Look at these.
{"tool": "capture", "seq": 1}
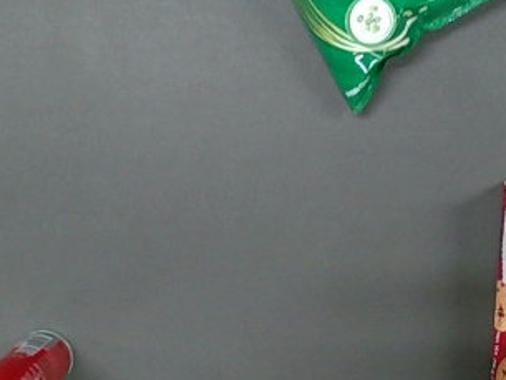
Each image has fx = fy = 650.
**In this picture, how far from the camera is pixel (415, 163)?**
21.9 inches

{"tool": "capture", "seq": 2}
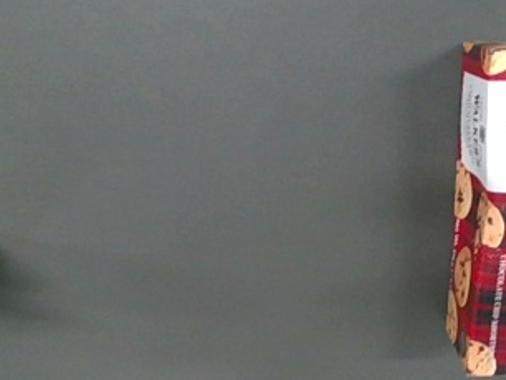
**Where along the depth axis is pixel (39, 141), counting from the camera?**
21.5 inches

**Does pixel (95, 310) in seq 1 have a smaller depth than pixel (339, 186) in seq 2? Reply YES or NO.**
NO

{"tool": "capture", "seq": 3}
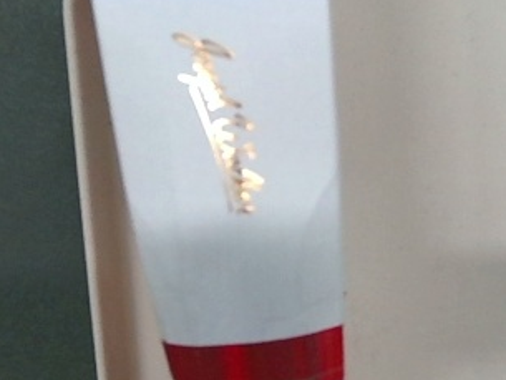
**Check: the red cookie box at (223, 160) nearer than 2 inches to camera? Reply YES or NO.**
NO

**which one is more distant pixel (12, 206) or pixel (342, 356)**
Pixel (12, 206)

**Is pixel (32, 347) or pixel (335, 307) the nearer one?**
Pixel (335, 307)

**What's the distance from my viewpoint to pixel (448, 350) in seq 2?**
21.4 inches

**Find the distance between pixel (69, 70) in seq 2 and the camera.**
20.8 inches

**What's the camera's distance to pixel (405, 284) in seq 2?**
21.0 inches

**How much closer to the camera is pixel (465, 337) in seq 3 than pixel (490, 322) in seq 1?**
14.8 inches

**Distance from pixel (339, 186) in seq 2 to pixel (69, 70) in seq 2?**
9.1 inches

